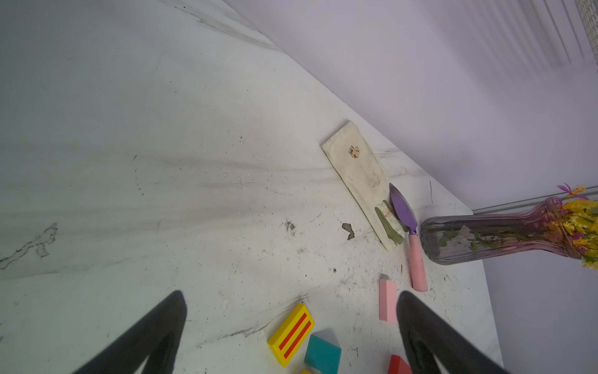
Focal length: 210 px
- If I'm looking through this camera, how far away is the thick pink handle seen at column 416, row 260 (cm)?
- 41.9cm
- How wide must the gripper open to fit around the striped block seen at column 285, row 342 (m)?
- 0.033m
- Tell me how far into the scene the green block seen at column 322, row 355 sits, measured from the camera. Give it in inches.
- 10.4in
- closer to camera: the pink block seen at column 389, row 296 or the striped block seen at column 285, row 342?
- the striped block
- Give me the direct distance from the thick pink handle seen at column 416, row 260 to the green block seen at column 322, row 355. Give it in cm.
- 26.6cm
